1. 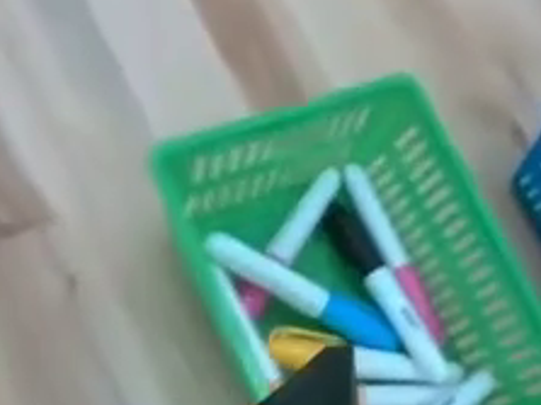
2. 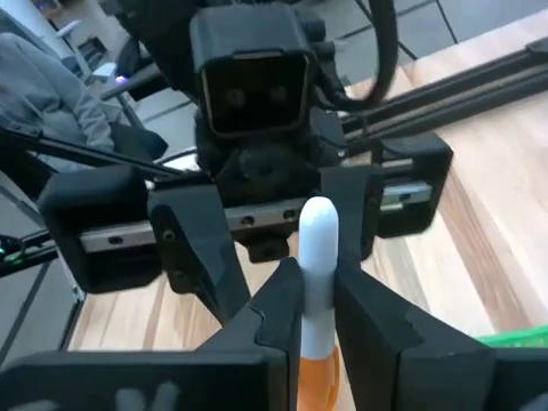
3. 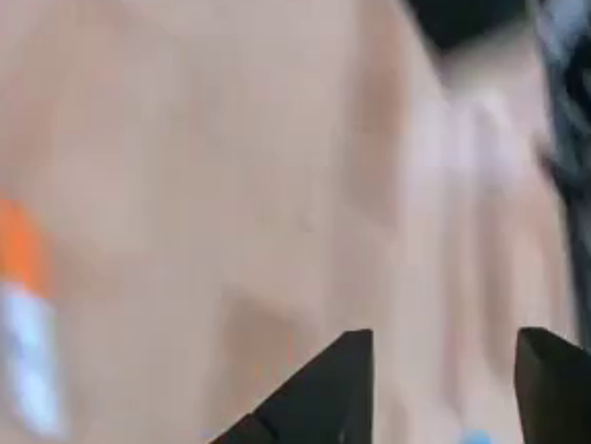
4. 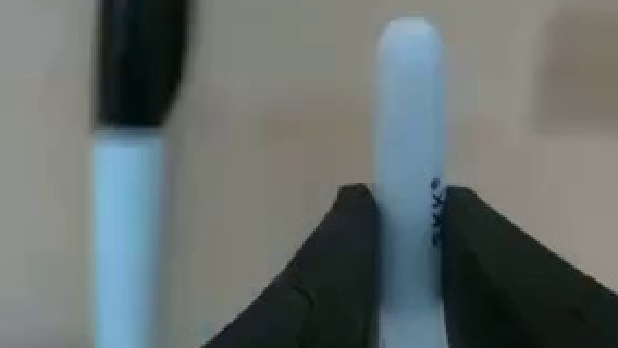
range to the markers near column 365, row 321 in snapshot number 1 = 308 millimeters
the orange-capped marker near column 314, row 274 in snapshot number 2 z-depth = 97 millimeters
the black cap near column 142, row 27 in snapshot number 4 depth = 116 millimeters
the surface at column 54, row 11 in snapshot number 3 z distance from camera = 334 millimeters
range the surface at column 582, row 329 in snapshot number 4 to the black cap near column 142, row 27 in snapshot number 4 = 82 millimeters
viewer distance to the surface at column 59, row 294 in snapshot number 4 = 137 millimeters
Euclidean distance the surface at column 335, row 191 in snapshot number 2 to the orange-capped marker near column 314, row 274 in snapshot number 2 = 66 millimeters
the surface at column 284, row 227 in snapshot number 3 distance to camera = 337 millimeters
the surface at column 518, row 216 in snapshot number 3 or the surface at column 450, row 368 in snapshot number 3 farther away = The surface at column 518, row 216 in snapshot number 3
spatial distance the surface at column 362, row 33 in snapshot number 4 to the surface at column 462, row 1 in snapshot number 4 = 20 millimeters
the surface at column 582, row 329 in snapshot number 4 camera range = 65 millimeters
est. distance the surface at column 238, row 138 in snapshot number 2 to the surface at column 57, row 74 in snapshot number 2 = 1241 millimeters
